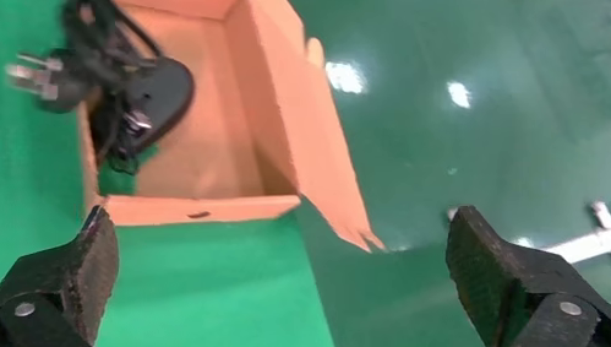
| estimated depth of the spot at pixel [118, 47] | 39.7 cm. |
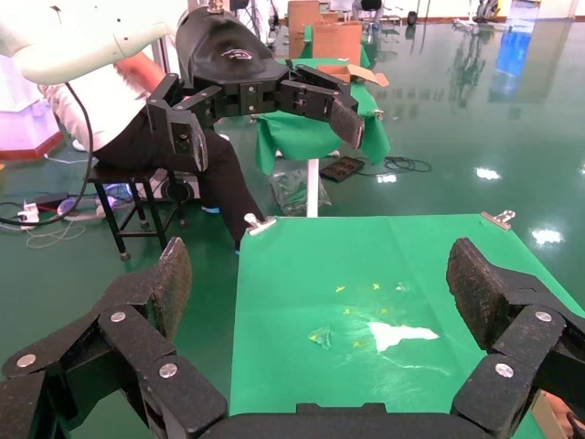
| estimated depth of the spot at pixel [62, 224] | 223.8 cm. |
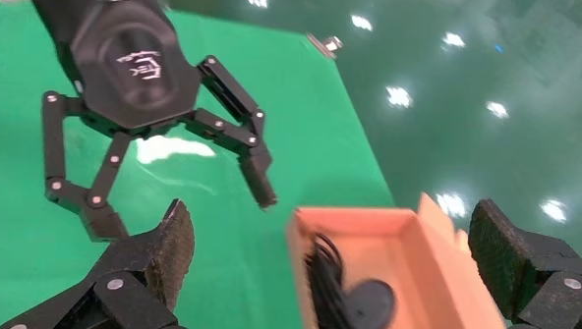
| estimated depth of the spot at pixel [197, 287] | 48.9 cm. |
